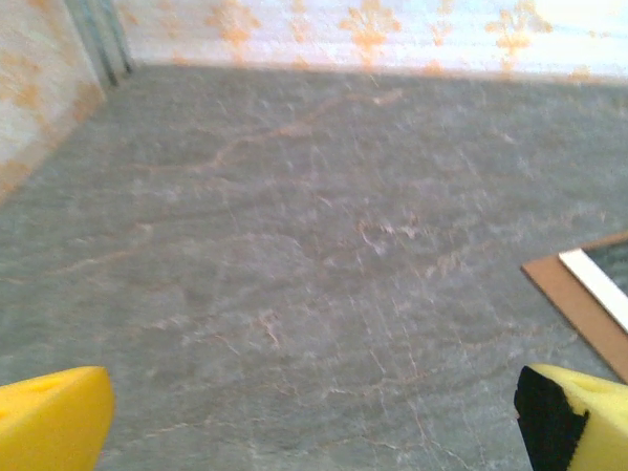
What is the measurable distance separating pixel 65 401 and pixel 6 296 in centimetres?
21.3

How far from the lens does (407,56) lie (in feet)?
1.39

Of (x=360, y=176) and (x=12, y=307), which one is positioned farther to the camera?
(x=360, y=176)

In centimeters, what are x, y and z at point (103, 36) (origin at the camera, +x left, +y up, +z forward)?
(22.7, 21.4, 43.5)

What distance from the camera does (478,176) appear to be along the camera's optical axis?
11.86 inches

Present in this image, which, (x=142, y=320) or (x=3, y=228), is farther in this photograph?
(x=3, y=228)

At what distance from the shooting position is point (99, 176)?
31.9 cm

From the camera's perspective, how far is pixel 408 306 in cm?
22.6

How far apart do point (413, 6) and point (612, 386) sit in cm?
40.2

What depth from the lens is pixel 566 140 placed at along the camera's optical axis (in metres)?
0.33

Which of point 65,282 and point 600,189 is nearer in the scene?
point 65,282

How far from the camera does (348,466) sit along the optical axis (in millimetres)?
174

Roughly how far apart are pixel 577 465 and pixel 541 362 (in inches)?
5.74

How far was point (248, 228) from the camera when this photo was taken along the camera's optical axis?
0.896 ft

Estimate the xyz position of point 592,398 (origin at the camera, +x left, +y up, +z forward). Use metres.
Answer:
(-0.049, -0.029, 0.073)

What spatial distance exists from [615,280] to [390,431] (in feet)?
0.52

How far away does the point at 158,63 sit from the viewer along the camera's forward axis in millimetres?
457

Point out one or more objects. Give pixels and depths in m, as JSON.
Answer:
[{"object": "brown backing board", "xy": [568, 291], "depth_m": 0.230}]
